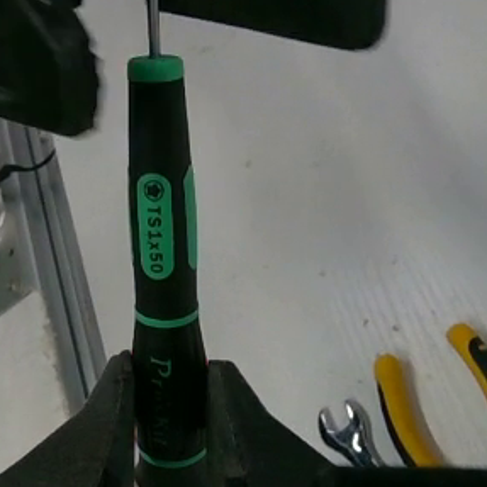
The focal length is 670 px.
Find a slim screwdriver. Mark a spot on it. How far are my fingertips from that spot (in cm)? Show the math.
Where the fingertips would meet: at (170, 372), depth ≈ 14.9 cm
Slim screwdriver: at (155, 238), depth ≈ 12.5 cm
Forward = object depth - fingertip depth = 12.5 - 14.9 = -2.4 cm
Right of the fingertips ≈ -0.3 cm
Down from the fingertips ≈ -2.9 cm
Distance = sqrt(forward^2 + right^2 + down^2) = sqrt((-2.4)^2 + (-0.3)^2 + (-2.9)^2) = 3.8 cm
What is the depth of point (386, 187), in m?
0.34
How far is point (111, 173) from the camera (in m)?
0.47
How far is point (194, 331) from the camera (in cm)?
13.4
